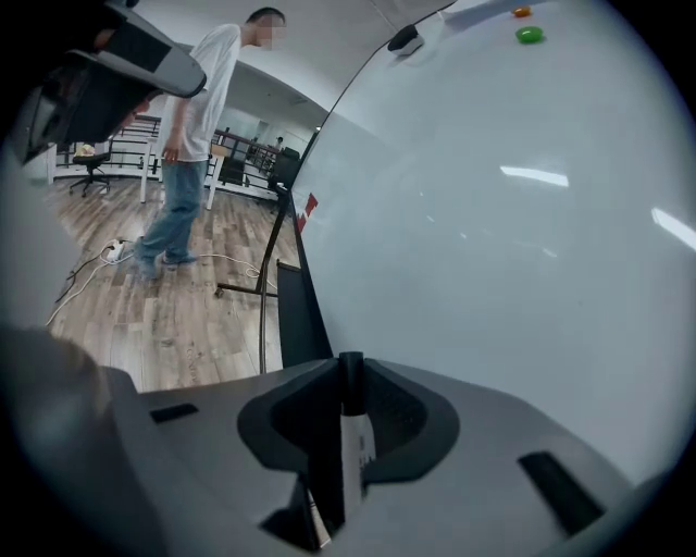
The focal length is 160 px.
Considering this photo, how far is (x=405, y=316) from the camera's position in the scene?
105mm

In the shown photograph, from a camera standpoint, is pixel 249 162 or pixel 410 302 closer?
pixel 410 302

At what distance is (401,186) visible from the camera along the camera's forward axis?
0.13m

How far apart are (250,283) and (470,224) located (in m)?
1.70

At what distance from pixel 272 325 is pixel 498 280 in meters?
1.44

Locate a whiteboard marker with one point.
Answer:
(351, 435)

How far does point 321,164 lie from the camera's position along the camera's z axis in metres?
0.39

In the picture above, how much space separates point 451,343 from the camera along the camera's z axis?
7.6cm

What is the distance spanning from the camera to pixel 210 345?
2.837 ft

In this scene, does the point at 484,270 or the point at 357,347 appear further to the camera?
the point at 357,347

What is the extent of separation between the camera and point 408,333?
0.10 meters

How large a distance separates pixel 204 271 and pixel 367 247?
174.6cm

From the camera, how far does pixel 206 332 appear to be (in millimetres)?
907

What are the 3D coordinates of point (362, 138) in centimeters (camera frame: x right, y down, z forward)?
(2.0, -23.1, 22.3)

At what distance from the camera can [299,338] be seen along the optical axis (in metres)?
0.18

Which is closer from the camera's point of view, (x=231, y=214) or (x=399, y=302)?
(x=399, y=302)

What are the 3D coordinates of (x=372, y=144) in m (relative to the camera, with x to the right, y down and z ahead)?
(0.030, -0.188, 0.191)

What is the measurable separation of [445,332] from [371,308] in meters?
0.06
